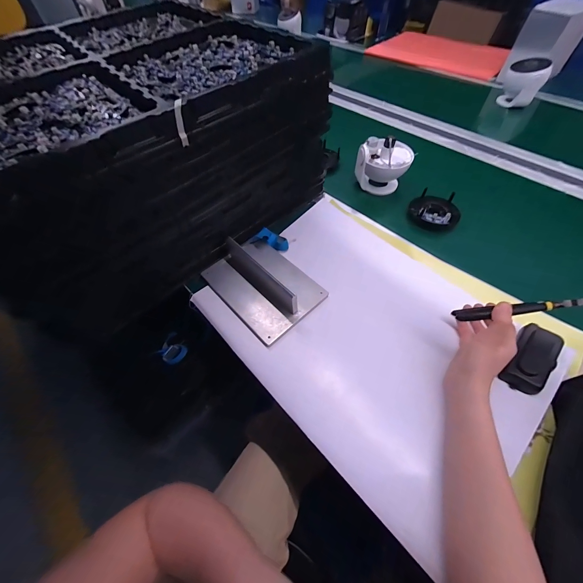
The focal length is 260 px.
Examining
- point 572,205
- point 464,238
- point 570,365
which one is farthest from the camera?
point 464,238

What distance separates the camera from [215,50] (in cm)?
47.3

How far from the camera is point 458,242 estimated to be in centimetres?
81.7

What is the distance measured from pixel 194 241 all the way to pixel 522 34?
4.129 feet

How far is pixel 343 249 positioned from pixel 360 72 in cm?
119.3

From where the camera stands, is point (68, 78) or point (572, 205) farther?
point (572, 205)

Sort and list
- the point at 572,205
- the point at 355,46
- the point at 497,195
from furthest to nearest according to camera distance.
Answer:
the point at 355,46 → the point at 497,195 → the point at 572,205

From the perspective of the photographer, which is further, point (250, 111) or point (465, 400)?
point (250, 111)

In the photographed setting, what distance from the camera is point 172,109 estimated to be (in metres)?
0.321

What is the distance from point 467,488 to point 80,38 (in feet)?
3.281

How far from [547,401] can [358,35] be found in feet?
5.923

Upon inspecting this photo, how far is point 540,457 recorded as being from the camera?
1.025 ft

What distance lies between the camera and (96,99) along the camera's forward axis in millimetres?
385

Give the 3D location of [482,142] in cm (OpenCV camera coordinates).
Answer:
(54.6, -42.5, 75.5)

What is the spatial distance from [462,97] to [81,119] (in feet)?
4.884

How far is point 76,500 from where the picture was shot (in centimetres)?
58.5

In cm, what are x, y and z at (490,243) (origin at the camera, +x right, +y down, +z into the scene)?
(57.7, -13.9, 76.8)

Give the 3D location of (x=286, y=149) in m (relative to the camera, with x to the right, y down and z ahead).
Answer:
(-0.008, -0.255, 0.476)

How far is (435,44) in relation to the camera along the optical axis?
118.6 centimetres

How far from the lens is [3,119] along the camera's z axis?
0.367 metres

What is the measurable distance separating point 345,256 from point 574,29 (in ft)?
3.757

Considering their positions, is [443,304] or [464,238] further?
[464,238]

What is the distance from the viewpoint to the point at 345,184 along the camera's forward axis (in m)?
0.655
